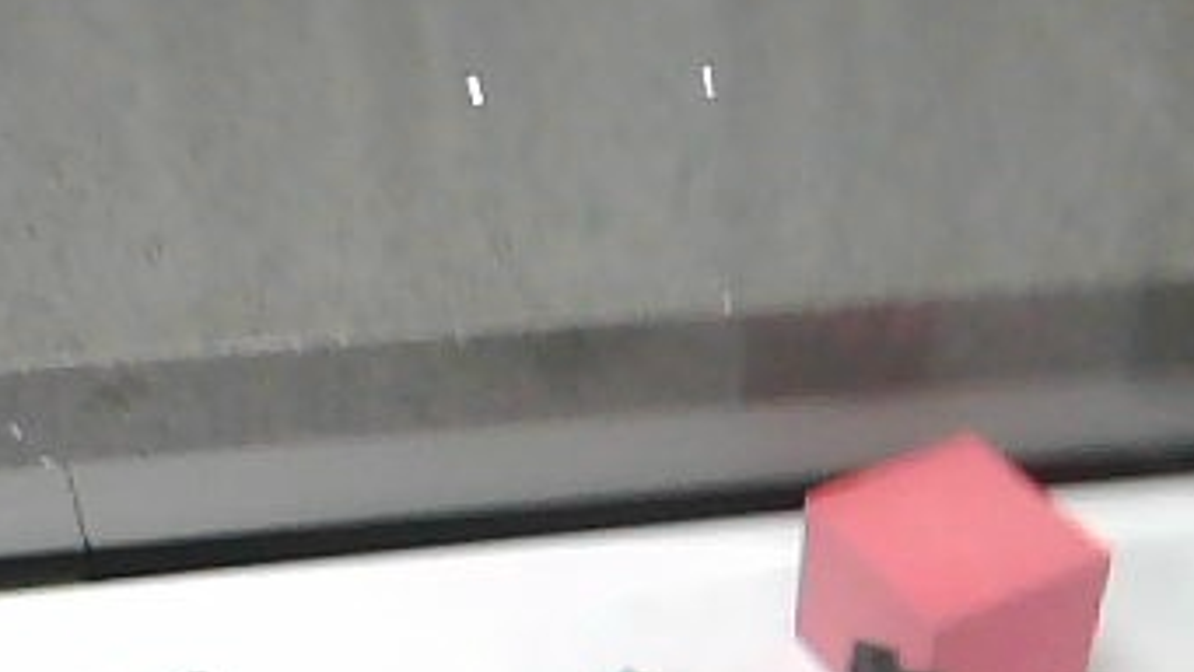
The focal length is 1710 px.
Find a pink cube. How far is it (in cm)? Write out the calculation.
Location: (947, 558)
Opposite edges: (808, 529), (1099, 606)
Size in pixels = sqrt((1099 - 808)**2 + (606 - 529)**2) = 301 px
Physical size ~ 8.2 cm
Distance = focal length * physical size / size in pixels = 1710 * 8.2 / 301 = 46.6 cm
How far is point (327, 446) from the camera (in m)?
0.54
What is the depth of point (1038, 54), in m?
0.64
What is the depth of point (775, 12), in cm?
68.1
